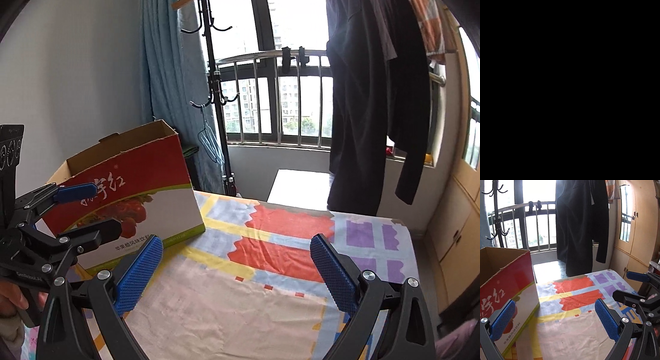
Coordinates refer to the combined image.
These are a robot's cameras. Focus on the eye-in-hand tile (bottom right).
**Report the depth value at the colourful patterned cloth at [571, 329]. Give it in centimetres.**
It's about 26.2 centimetres away.

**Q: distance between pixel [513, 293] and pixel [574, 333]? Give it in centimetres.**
That's roughly 21.0 centimetres.

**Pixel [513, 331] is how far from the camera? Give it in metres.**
Maybe 0.188 metres.

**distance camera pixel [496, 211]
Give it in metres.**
Close to 0.453 metres.

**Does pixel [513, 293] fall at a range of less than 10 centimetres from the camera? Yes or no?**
No

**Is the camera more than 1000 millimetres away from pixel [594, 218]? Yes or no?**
No

